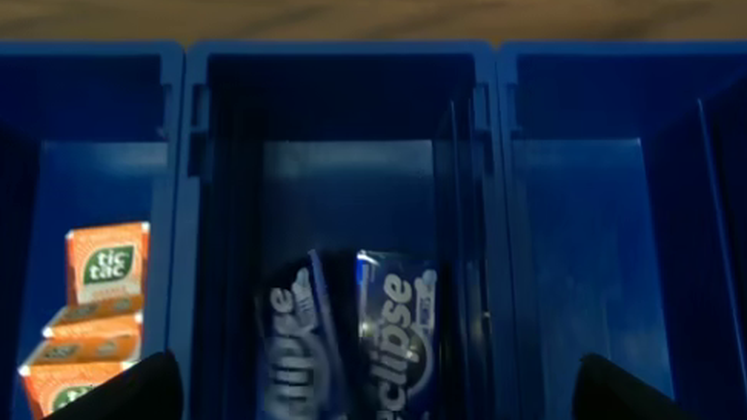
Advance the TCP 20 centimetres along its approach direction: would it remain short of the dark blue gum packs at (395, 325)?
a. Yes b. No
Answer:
b.
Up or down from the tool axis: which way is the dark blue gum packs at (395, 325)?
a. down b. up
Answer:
a.
